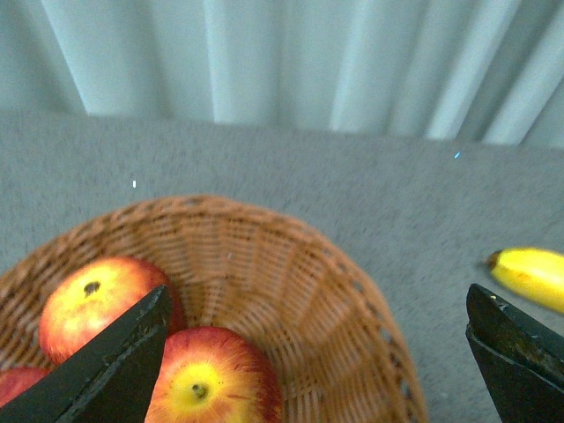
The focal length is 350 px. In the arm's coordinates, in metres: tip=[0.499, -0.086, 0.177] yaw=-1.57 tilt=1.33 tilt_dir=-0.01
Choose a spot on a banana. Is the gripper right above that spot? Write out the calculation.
Banana: at (530, 270)
Spot straight below the gripper: (288, 396)
Gap right in the image ≈ 0.186 m
Gap up in the image ≈ 0.104 m
Image right, in the arm's axes = (cos(yaw), sin(yaw)) = (cos(-1.57), sin(-1.57)) = (0.001, -1.000)
Image up, in the arm's axes = (-sin(yaw), cos(yaw)) = (1.000, 0.001)
Move = gap right · image right + gap up · image up = 0.186 · (0.001, -1.000) + 0.104 · (1.000, 0.001) = (0.104, -0.186) m
Goal = tip + move = (0.499, -0.086) + (0.104, -0.186) = (0.603, -0.272) m
Distance to move = √(0.104² + (-0.186)²) = 0.213 m
Lined up (within 0.02 m)? 0.213 ≥ 0.02, so no
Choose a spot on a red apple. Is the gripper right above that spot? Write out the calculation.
Red apple: at (16, 379)
Spot straight below the gripper: (288, 396)
Gap right in the image ≈ -0.117 m
Gap up in the image ≈ -0.001 m
Image right, in the arm's axes = (cos(yaw), sin(yaw)) = (cos(-1.57), sin(-1.57)) = (0.001, -1.000)
Image up, in the arm's axes = (-sin(yaw), cos(yaw)) = (1.000, 0.001)
Move = gap right · image right + gap up · image up = -0.117 · (0.001, -1.000) + (-0.001) · (1.000, 0.001) = (-0.001, 0.117) m
Goal = tip + move = (0.499, -0.086) + (-0.001, 0.117) = (0.498, 0.031) m
Distance to move = √((-0.001)² + 0.117²) = 0.117 m
Lined up (within 0.02 m)? 0.117 ≥ 0.02, so no
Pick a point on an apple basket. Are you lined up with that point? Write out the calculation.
Apple basket: at (253, 272)
Spot straight below the gripper: (288, 396)
Gap right in the image ≈ -0.022 m
Gap up in the image ≈ 0.092 m
Image right, in the arm's axes = (cos(yaw), sin(yaw)) = (cos(-1.57), sin(-1.57)) = (0.001, -1.000)
Image up, in the arm's axes = (-sin(yaw), cos(yaw)) = (1.000, 0.001)
Move = gap right · image right + gap up · image up = -0.022 · (0.001, -1.000) + 0.092 · (1.000, 0.001) = (0.092, 0.022) m
Goal = tip + move = (0.499, -0.086) + (0.092, 0.022) = (0.591, -0.064) m
Distance to move = √(0.092² + 0.022²) = 0.095 m
Lined up (within 0.02 m)? 0.095 ≥ 0.02, so no
